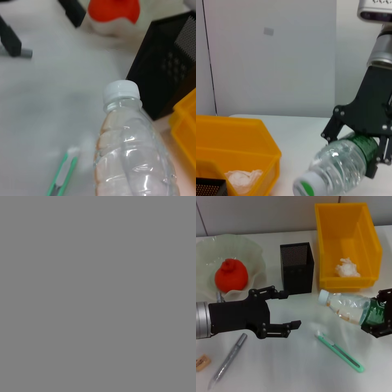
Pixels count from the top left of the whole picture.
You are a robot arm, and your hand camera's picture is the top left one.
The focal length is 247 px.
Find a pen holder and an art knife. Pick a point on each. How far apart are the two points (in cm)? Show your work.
Pen holder: pixel (167, 69), depth ≈ 28.5 cm
Art knife: pixel (63, 175), depth ≈ 26.6 cm
Offset across the image ≈ 16.6 cm
Depth offset = 28.5 − 26.6 = 1.9 cm
Total distance = √(offset across the image² + depth offset²) = √(16.6² + 1.9²) = 16.7 cm
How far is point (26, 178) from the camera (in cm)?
27.0
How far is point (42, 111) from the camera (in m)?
0.324
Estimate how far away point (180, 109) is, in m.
0.276
